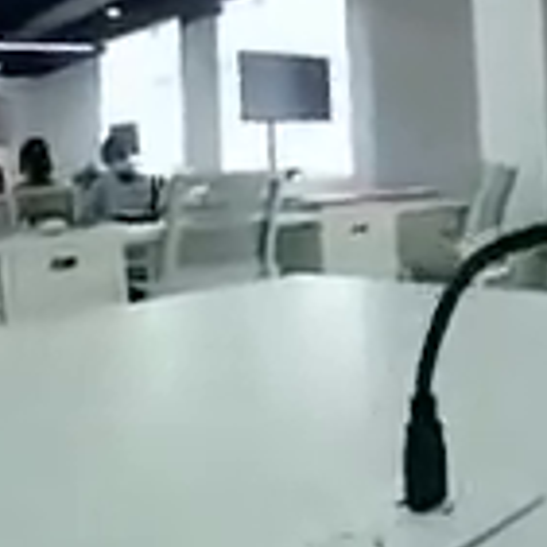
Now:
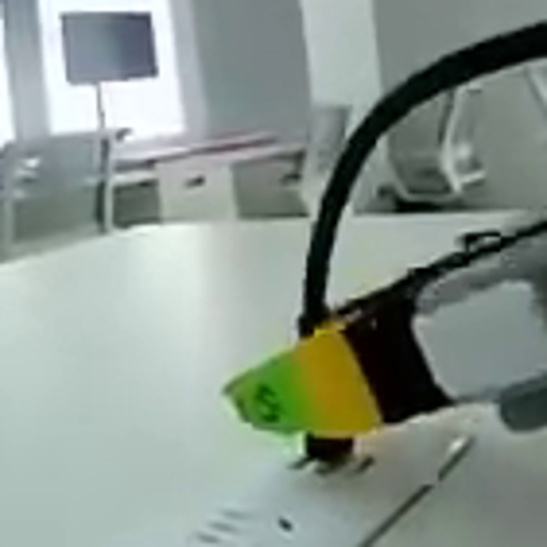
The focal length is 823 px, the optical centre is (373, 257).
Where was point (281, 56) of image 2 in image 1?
[453, 111]
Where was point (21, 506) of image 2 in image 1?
[178, 504]
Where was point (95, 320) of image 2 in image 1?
[251, 358]
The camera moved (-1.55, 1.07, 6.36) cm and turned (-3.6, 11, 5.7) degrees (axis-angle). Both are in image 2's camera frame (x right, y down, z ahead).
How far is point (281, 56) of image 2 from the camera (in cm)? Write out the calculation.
In image 1: (453, 111)
Lens distortion: too large to triangulate
Depth by eye ~ 396.4 cm
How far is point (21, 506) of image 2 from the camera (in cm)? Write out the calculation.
In image 1: (178, 504)
Lens distortion: too large to triangulate
Depth by eye ~ 24.1 cm
